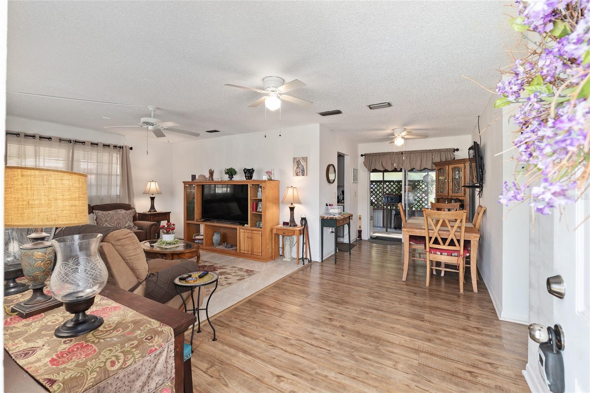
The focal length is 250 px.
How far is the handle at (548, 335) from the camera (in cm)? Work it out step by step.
Opposite edges: (529, 336), (564, 336)
Physical span: about 10.1 cm
Span in pixels = 564 - 529 = 35 px
Depth = focal length * physical span / span in pixels = 250 * 10.1 / 35 = 72.1 cm
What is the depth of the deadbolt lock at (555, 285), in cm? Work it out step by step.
Opposite edges: (558, 274), (558, 298)
Physical span: about 6.8 cm
Span in pixels = 298 - 274 = 24 px
Depth = focal length * physical span / span in pixels = 250 * 6.8 / 24 = 70.8 cm
